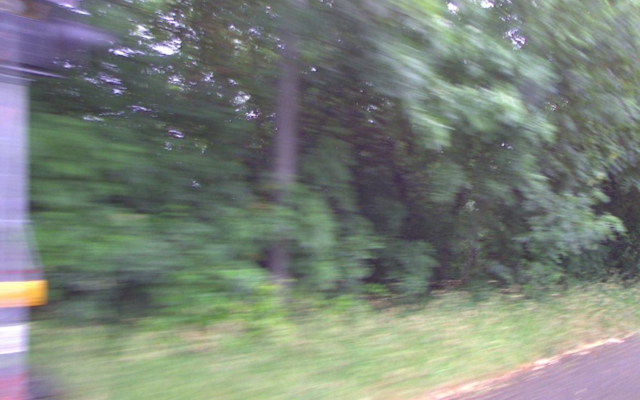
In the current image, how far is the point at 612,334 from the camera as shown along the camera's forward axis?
308 inches

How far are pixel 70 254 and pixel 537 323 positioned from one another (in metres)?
5.38

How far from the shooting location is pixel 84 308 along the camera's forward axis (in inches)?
176

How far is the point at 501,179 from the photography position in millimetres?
7373

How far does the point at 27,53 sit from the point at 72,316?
2.64 meters

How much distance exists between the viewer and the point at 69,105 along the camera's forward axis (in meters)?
5.20

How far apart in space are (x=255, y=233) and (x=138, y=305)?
4.71 ft

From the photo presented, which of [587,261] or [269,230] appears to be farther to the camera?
[587,261]

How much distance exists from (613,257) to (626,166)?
131 inches

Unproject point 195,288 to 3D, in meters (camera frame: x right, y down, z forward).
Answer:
(-1.18, 0.81, 5.01)

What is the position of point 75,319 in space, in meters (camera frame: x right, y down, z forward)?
(-2.14, 1.01, 4.61)

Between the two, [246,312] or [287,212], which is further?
[287,212]

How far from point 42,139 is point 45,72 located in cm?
106

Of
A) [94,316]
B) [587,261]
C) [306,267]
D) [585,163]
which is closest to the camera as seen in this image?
[94,316]

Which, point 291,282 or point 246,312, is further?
point 291,282

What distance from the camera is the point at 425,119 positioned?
5.77 m

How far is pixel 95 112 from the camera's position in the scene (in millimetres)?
5527

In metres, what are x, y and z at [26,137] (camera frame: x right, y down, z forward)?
(-2.21, -0.45, 4.04)

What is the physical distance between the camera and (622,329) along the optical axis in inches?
317

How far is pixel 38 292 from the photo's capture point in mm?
4505

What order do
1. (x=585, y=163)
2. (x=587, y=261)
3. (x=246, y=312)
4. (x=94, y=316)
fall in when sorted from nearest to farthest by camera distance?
(x=94, y=316) < (x=246, y=312) < (x=585, y=163) < (x=587, y=261)

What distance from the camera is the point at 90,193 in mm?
5086

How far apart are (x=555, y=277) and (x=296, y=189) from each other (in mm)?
6065
